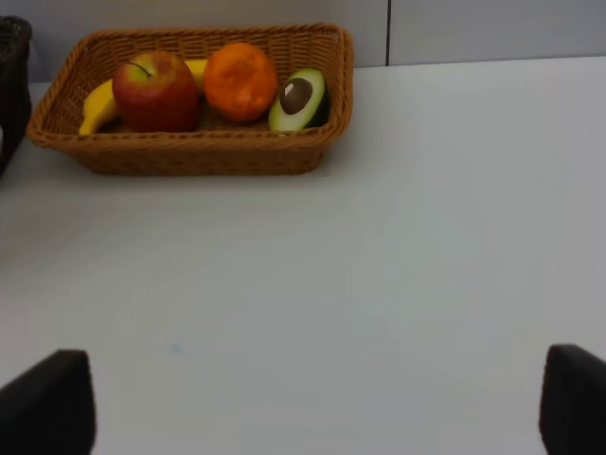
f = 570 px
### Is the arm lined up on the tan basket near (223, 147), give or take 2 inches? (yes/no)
no

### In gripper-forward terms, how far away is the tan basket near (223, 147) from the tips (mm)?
382

